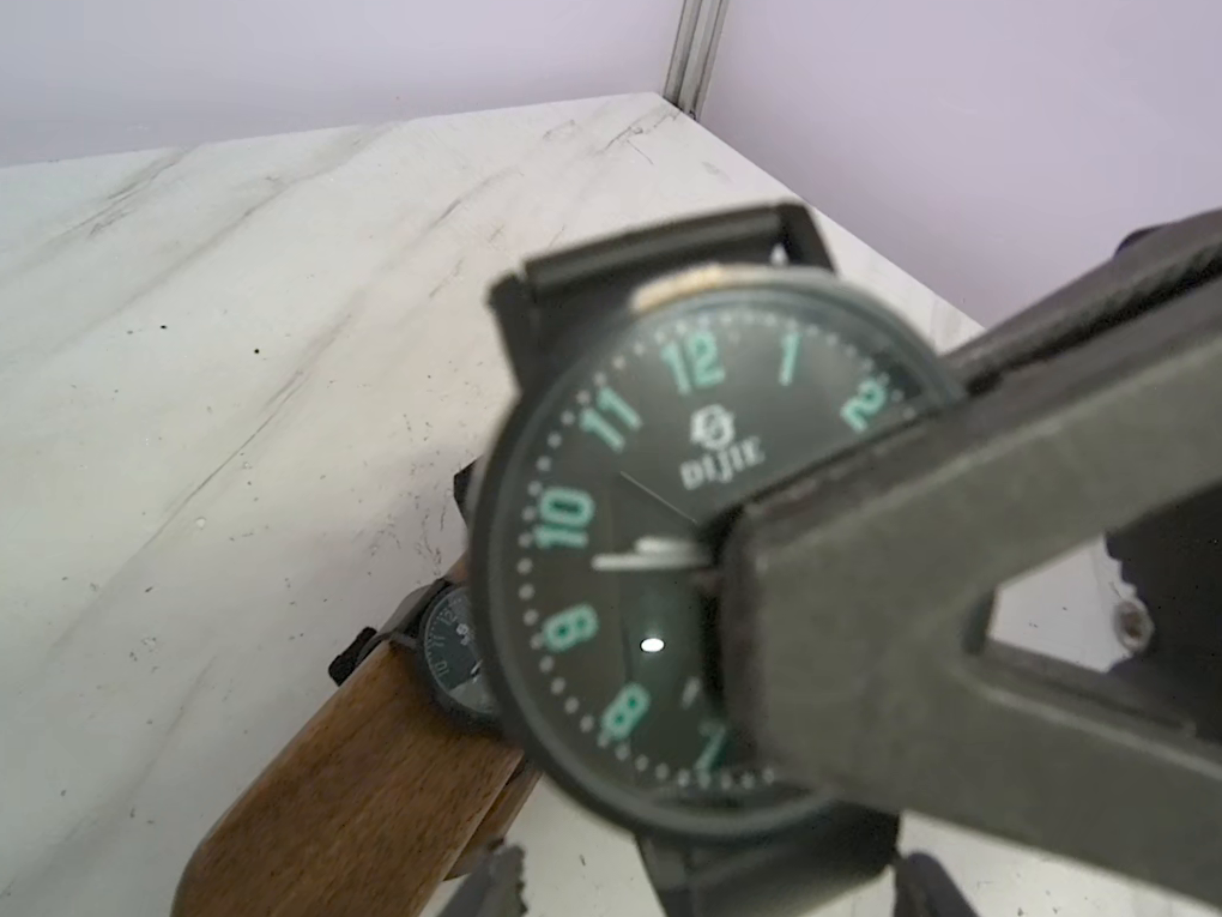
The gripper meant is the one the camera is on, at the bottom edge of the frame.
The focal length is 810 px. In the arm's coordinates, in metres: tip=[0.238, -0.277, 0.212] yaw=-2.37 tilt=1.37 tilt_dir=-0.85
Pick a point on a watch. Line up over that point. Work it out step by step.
Watch: pixel (681, 556)
Going straight down, the gripper lands at: (717, 899)
Error right in the image ≈ -0.018 m
Error up in the image ≈ -0.004 m
Image right, in the arm's axes = (cos(yaw), sin(yaw)) = (cos(-2.37), sin(-2.37)) = (-0.717, -0.697)
Image up, in the arm's axes = (-sin(yaw), cos(yaw)) = (0.697, -0.717)
Move = error right · image right + error up · image up = -0.018 · (-0.717, -0.697) + (-0.004) · (0.697, -0.717) = (0.010, 0.015) m
New position = tip + move = (0.238, -0.277) + (0.010, 0.015) = (0.248, -0.262) m
Distance to move = √(0.010² + 0.015²) = 0.018 m
Lined up before the move (within 0.02 m)? 0.018 < 0.02, so yes
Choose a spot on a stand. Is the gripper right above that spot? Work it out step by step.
Stand: pixel (333, 840)
Going straight down, the gripper lands at: (717, 899)
Error right in the image ≈ -0.063 m
Error up in the image ≈ 0.050 m
Image right, in the arm's axes = (cos(yaw), sin(yaw)) = (cos(-2.37), sin(-2.37)) = (-0.717, -0.697)
Image up, in the arm's axes = (-sin(yaw), cos(yaw)) = (0.697, -0.717)
Move = error right · image right + error up · image up = -0.063 · (-0.717, -0.697) + 0.050 · (0.697, -0.717) = (0.080, 0.008) m
New position = tip + move = (0.238, -0.277) + (0.080, 0.008) = (0.318, -0.269) m
Distance to move = √(0.080² + 0.008²) = 0.080 m
Lined up (within 0.02 m)? 0.080 ≥ 0.02, so no
